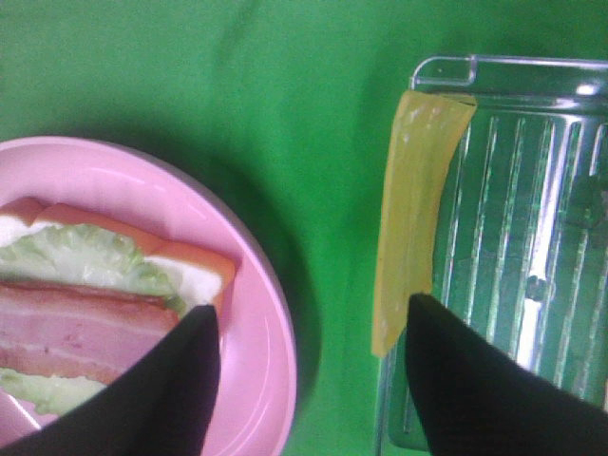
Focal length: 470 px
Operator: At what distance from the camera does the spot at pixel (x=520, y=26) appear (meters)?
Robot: 0.210 meters
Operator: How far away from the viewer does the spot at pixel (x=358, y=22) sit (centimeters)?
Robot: 22.0 centimeters
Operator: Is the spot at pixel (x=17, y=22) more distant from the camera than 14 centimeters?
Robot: yes
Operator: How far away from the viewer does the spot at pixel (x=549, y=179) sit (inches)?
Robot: 8.6 inches
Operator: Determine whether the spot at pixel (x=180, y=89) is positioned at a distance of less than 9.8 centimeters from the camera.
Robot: no
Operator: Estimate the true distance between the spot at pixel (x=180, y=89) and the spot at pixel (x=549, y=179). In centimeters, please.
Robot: 18.1 centimeters
